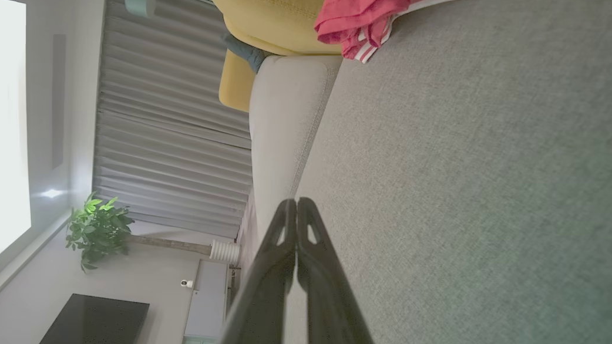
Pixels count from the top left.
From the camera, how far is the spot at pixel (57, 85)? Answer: About 3009 millimeters.
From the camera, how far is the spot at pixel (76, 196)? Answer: About 3595 millimeters.
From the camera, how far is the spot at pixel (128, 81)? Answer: About 3432 millimeters.
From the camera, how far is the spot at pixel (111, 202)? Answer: About 3423 millimeters.
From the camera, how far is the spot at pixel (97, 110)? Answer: About 3380 millimeters.
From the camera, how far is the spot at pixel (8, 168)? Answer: About 2406 millimeters.
